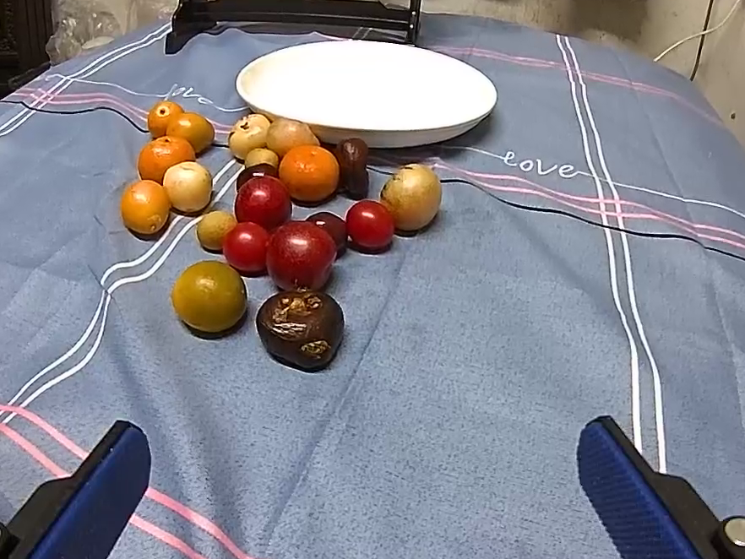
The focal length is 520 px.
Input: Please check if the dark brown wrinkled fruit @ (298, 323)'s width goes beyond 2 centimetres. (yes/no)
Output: yes
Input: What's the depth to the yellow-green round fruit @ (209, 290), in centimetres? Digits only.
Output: 26.5
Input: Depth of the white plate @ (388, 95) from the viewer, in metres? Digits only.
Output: 0.527
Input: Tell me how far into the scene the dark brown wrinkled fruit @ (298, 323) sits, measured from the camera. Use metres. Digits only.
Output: 0.257
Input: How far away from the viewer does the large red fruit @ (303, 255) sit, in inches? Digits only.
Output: 11.3
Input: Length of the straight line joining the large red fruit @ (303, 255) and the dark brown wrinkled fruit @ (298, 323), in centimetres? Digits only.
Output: 4.6
